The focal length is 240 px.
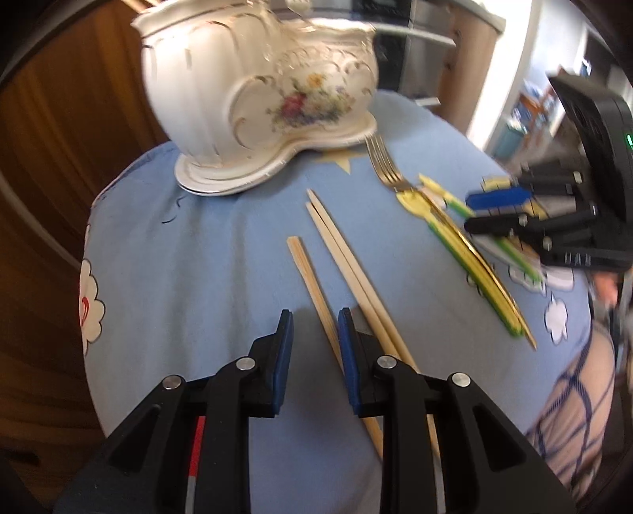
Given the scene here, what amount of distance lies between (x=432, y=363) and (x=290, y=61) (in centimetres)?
19.4

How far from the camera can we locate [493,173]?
20.3cm

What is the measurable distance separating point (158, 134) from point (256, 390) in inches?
15.92

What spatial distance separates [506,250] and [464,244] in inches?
1.98

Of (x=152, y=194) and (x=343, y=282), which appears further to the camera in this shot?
(x=152, y=194)

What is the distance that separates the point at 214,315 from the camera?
0.417 ft

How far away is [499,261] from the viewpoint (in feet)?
0.484

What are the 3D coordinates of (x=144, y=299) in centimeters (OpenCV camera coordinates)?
(-10.9, 2.6, 12.8)

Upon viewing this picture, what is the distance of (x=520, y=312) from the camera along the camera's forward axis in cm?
12.6

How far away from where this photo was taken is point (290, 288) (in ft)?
0.453

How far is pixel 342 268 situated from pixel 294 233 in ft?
0.132

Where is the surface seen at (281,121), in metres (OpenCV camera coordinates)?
(-0.021, -0.092, 0.143)

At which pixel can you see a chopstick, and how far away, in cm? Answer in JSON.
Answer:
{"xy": [311, 283], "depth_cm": 13.9}

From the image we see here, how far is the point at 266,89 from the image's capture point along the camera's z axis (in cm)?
11.1

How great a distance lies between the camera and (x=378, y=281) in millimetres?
141

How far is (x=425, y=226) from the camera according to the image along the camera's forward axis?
16.3 cm

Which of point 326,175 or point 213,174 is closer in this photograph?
point 213,174

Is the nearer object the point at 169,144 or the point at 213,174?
the point at 213,174
